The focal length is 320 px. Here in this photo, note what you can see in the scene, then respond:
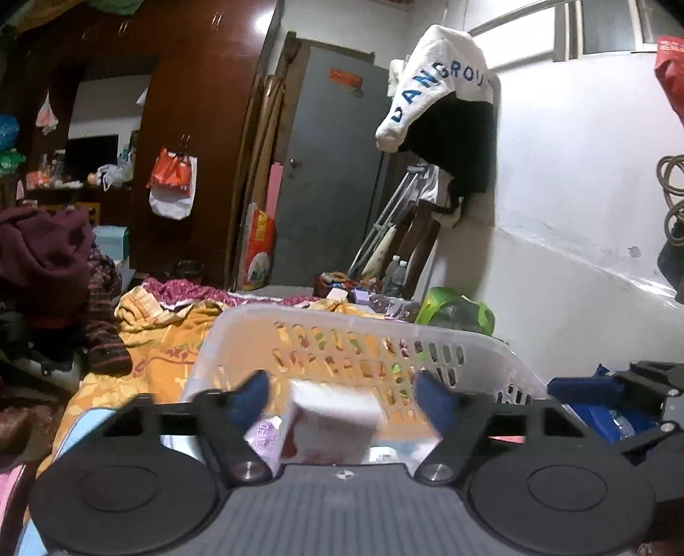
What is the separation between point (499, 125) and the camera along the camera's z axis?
102.6 centimetres

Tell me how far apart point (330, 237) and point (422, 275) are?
3.905ft

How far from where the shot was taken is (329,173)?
7.879 ft

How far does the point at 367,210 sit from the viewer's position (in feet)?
8.534

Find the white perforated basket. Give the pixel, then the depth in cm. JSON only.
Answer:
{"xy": [367, 342], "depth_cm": 29.3}

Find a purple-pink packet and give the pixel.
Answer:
(266, 436)

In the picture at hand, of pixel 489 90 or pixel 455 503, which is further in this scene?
pixel 489 90

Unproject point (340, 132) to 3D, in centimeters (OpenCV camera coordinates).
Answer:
(-1.1, -135.2, 227.5)

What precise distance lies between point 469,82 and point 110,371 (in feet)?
5.119

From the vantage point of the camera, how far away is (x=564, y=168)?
73.1 cm

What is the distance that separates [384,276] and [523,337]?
0.919 meters

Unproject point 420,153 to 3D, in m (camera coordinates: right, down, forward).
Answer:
(0.284, -0.544, 1.044)

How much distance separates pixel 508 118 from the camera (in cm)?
97.2

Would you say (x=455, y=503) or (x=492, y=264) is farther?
(x=492, y=264)

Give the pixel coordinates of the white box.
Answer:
(331,428)

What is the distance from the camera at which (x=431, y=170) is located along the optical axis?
4.289 feet

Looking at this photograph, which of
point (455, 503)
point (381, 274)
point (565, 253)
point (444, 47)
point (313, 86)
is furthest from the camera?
point (313, 86)

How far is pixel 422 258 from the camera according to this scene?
152.6 cm

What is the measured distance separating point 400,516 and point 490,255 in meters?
1.201

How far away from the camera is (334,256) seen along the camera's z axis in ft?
8.769
